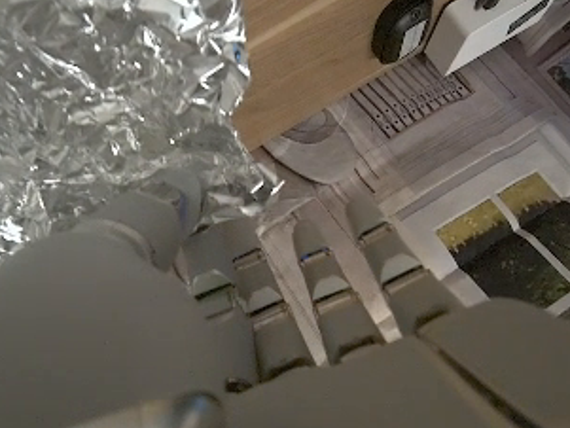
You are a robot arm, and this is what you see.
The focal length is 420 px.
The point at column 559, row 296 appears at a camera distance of 18.4 in.
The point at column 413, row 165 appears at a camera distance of 21.4 in.
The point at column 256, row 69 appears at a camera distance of 16.9 in.
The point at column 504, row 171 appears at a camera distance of 21.6 in.
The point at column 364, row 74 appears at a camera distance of 22.7 in.
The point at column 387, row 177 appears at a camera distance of 21.2 in.
